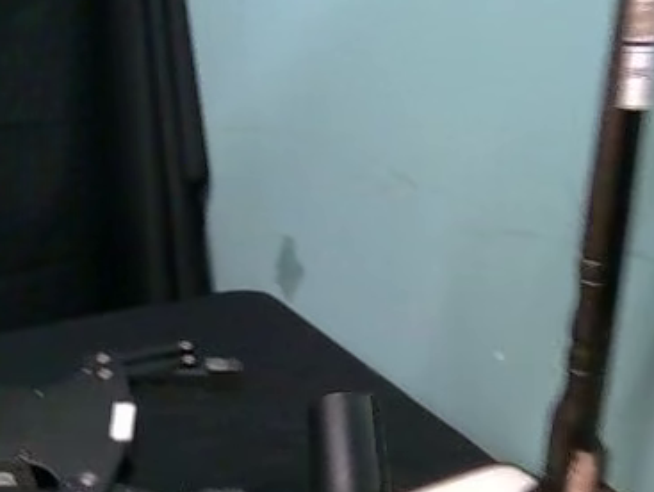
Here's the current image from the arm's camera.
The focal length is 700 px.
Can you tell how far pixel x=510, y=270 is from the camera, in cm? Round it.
48 centimeters
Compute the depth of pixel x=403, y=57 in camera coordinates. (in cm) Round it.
55 centimeters
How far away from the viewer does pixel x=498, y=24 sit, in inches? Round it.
18 inches
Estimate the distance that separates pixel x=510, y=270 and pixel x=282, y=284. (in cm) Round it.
37 centimeters
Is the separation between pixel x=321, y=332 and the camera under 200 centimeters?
yes
